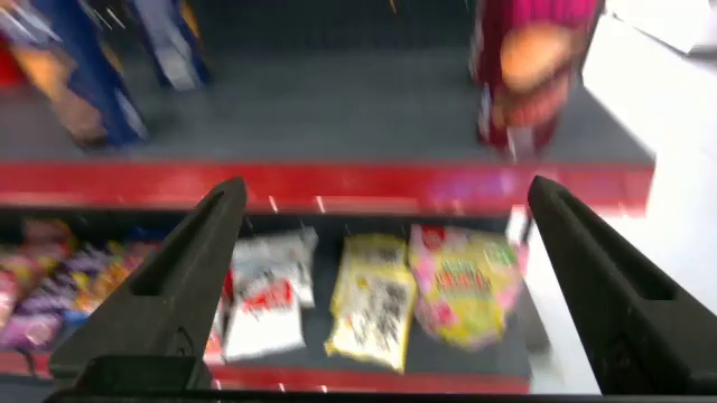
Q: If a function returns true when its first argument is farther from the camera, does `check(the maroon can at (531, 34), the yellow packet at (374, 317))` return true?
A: No.
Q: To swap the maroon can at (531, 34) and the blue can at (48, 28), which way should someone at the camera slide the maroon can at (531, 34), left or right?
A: Left.
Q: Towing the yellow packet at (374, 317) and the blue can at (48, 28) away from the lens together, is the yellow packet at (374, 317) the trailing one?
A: No.
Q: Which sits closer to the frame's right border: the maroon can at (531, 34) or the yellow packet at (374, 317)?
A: The maroon can.
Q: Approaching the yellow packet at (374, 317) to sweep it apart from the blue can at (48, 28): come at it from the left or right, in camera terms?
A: Left.
